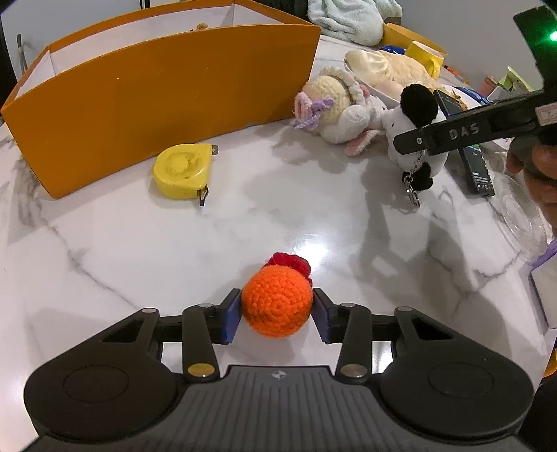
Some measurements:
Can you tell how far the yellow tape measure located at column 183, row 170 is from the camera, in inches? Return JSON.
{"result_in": 7.8}
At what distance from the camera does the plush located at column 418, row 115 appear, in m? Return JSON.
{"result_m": 0.192}
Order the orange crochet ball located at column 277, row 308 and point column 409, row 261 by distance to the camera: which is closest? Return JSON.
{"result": "orange crochet ball located at column 277, row 308"}
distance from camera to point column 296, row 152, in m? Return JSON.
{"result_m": 0.256}
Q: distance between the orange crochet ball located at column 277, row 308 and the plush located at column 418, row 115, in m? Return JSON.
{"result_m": 0.202}
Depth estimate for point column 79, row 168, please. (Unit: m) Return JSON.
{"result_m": 0.181}
